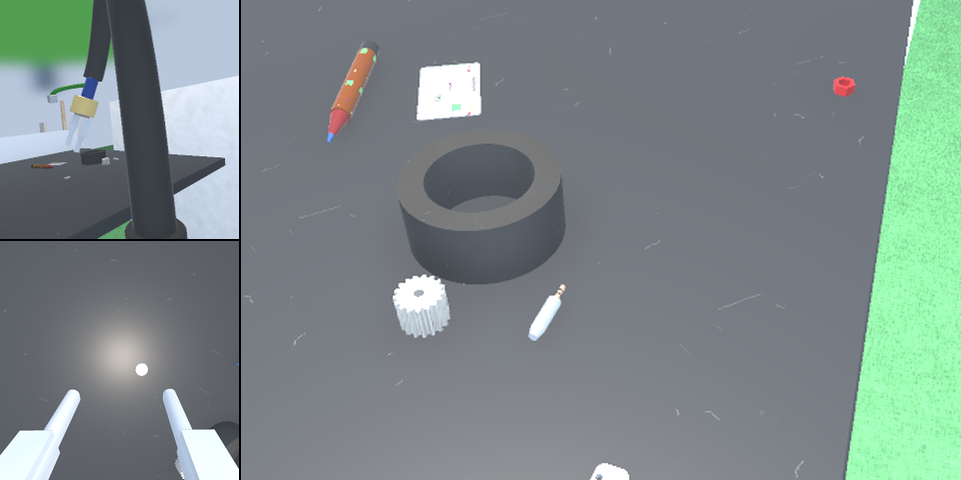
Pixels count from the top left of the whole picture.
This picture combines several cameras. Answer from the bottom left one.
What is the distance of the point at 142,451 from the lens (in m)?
0.270

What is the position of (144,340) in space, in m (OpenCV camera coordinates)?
(0.044, -0.035, 0.255)

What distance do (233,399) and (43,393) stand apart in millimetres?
354

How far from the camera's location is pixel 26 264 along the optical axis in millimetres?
231

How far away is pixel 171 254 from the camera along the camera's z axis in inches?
9.79

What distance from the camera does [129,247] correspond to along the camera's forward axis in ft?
0.794

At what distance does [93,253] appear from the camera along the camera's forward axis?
23.8cm

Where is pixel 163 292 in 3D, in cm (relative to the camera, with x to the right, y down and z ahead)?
(7.7, -11.8, 25.2)

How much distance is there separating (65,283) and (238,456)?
0.461 meters

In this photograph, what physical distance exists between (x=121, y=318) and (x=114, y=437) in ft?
0.682

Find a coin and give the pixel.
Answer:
[141, 369]

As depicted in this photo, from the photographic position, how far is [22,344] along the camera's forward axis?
239 millimetres

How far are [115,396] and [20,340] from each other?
0.175 meters

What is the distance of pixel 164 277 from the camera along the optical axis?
0.250 m

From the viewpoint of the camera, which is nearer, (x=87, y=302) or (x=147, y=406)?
(x=87, y=302)

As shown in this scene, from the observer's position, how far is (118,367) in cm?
25.5
